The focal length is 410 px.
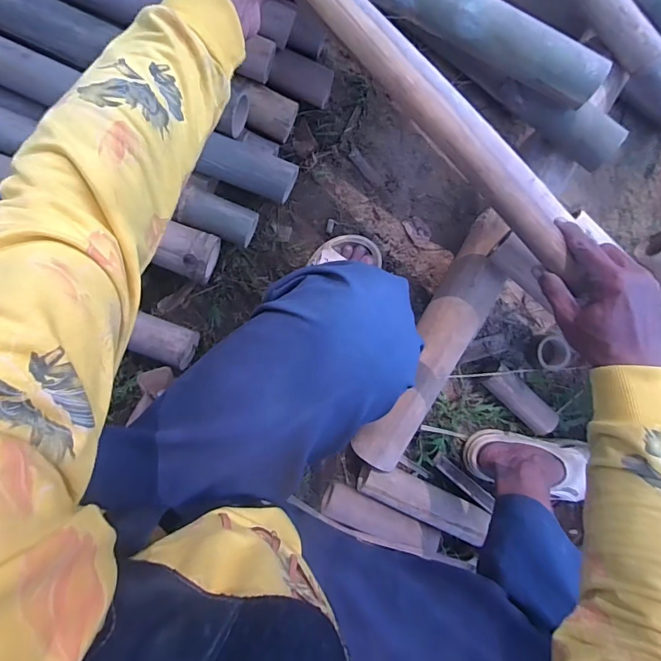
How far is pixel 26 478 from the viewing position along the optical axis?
0.483ft

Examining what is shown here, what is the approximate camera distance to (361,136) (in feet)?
2.355

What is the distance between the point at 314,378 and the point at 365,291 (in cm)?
6.8

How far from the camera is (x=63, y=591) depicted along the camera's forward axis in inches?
5.51

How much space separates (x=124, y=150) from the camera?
270 millimetres

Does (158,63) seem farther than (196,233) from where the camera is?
No

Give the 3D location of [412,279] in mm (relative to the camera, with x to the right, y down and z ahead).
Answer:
(150, -94, 750)

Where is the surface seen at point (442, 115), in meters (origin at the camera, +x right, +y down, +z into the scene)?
(0.107, -0.204, 0.391)

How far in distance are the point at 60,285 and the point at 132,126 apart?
0.445 feet

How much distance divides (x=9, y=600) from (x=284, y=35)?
0.743 m

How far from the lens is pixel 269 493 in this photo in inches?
13.31

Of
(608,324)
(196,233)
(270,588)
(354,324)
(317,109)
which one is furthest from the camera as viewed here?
(317,109)

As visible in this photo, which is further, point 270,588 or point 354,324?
point 354,324

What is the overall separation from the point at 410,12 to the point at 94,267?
0.518 meters

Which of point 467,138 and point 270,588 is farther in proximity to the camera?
point 467,138

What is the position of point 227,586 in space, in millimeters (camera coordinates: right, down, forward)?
(-54, 133, 214)

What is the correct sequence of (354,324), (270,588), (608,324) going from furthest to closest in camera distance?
(608,324), (354,324), (270,588)

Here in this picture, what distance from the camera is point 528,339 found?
763 millimetres

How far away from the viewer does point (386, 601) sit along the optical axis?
0.420 meters

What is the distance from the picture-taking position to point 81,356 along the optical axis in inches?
7.86

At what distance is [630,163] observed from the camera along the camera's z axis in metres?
0.789

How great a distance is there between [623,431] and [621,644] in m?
0.153

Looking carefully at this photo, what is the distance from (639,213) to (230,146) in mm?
771
